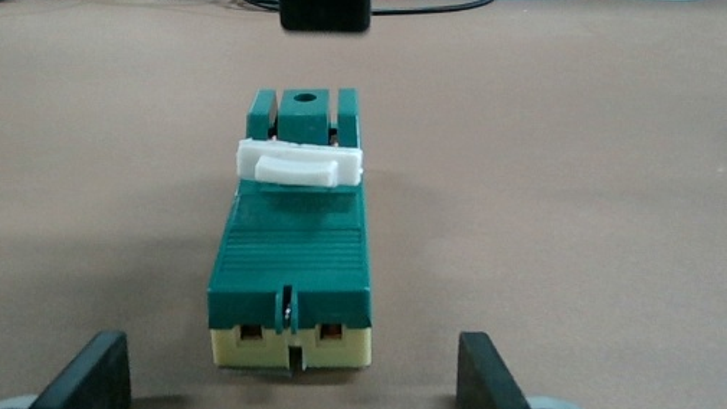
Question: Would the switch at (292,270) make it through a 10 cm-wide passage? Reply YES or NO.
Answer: YES.

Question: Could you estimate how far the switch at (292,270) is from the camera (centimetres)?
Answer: 15.0 cm.

